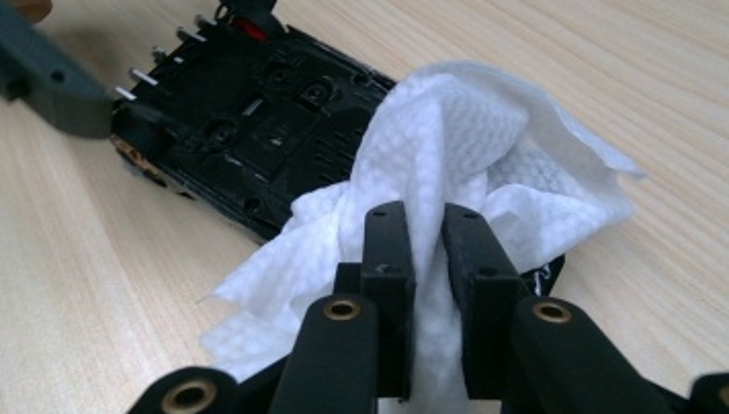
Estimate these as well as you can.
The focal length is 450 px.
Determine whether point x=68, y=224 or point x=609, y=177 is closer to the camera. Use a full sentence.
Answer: When point x=68, y=224 and point x=609, y=177 are compared by distance to the camera, the closer is point x=609, y=177.
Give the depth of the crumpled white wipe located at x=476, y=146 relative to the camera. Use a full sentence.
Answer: The crumpled white wipe located at x=476, y=146 has a depth from the camera of 10.2 centimetres.
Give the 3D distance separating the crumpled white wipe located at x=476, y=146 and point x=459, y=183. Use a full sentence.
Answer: The actual distance between the crumpled white wipe located at x=476, y=146 and point x=459, y=183 is close to 1.0 centimetres.
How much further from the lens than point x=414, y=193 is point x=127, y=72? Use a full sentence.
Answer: The camera's distance to point x=127, y=72 is greater than its distance to point x=414, y=193 by 11.7 centimetres.
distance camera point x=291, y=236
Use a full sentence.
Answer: Point x=291, y=236 lies at roughly 9.8 centimetres from the camera.
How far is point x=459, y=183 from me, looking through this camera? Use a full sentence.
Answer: Along the camera's viewing axis, point x=459, y=183 is 10.6 centimetres out.
